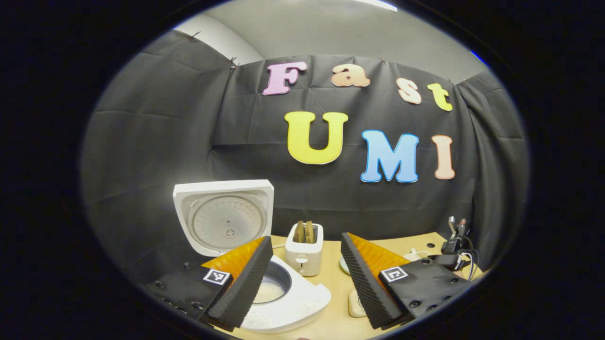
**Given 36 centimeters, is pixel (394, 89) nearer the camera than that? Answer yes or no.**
No

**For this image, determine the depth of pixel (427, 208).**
Somewhere near 70.6 centimeters.

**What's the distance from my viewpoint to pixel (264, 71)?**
Pixel (264, 71) sits about 86.2 centimeters away.

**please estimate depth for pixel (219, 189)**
That's 30.2 centimeters.

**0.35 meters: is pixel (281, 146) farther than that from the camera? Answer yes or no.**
Yes

